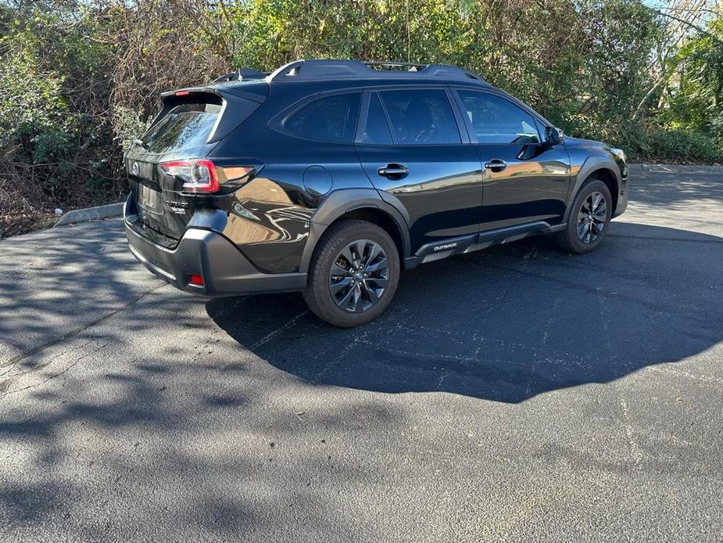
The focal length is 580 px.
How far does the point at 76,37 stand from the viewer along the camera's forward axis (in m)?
9.29

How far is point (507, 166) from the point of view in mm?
5039

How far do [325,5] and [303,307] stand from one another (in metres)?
6.62

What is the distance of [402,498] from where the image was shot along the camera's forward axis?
8.54ft

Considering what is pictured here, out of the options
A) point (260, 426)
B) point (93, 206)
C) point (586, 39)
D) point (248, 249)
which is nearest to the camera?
point (260, 426)

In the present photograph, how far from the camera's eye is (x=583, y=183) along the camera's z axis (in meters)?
5.82

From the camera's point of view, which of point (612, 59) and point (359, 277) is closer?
point (359, 277)

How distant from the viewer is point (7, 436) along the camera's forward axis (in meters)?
3.08

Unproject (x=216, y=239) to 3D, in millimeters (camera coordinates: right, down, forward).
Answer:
(-901, -201, 3588)

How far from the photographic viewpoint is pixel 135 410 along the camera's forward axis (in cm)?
332

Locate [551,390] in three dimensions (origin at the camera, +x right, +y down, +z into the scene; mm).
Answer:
(1137, 714, 3469)

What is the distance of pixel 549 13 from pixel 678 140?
481 centimetres

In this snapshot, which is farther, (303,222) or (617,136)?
(617,136)

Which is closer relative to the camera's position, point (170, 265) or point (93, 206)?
point (170, 265)

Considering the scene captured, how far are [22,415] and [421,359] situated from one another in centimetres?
240

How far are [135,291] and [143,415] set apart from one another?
7.31 ft

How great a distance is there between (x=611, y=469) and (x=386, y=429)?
3.69ft

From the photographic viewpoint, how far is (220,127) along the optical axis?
375 centimetres

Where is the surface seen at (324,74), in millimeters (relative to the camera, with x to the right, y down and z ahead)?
(-274, -1466, 4320)

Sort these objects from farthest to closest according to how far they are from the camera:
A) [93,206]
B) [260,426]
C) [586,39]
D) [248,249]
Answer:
1. [586,39]
2. [93,206]
3. [248,249]
4. [260,426]

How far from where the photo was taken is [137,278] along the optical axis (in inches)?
219

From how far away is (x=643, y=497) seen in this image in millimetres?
2596

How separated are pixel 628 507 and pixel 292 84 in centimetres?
325
